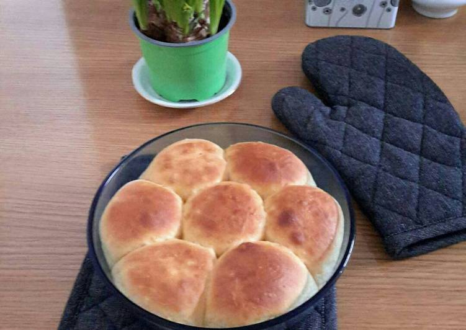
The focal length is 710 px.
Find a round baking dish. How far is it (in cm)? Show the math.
Position in the image: (221, 139)
Edges: (91, 206), (350, 203)
Apparent size = sqrt((350 - 91)^2 + (206 - 203)^2) = 259 px
Real size: about 24.6 cm
Depth = focal length * real size / apparent size = 710 * 24.6 / 259 = 67.4 cm
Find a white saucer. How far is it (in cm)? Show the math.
Position in the image: (159, 100)
Edges: (135, 87), (241, 80)
Apparent size = sqrt((241 - 135)^2 + (87 - 80)^2) = 106 px
Real size: about 12.7 cm
Depth = focal length * real size / apparent size = 710 * 12.7 / 106 = 85.1 cm
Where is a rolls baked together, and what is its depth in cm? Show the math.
Position in the image: (221, 234)
Edges: (102, 241), (342, 228)
Apparent size = sqrt((342 - 102)^2 + (241 - 228)^2) = 240 px
Real size: about 20.6 cm
Depth = focal length * real size / apparent size = 710 * 20.6 / 240 = 60.9 cm
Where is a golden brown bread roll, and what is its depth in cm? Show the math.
Position in the image: (255, 285)
Edges: (206, 304), (305, 267)
Apparent size = sqrt((305 - 206)^2 + (304 - 267)^2) = 106 px
Real size: about 8.5 cm
Depth = focal length * real size / apparent size = 710 * 8.5 / 106 = 56.9 cm
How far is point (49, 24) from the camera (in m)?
0.981
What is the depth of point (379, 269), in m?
0.653
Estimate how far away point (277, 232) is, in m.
0.609
